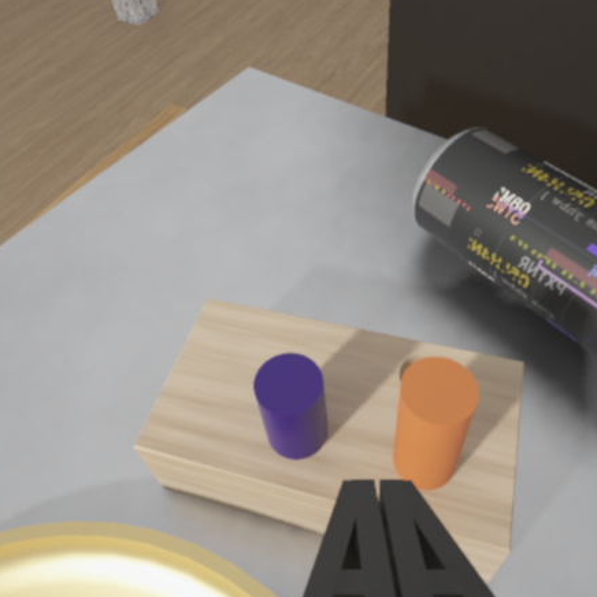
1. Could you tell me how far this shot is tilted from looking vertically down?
38 deg
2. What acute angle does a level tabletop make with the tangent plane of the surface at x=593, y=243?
25 deg
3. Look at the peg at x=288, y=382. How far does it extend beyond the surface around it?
30 mm
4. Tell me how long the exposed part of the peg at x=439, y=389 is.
43 mm
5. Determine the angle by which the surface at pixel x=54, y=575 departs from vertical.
66 deg
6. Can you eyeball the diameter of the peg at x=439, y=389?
19 mm
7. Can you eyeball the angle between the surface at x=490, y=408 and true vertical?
90 deg
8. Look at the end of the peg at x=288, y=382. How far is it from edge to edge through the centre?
20 mm
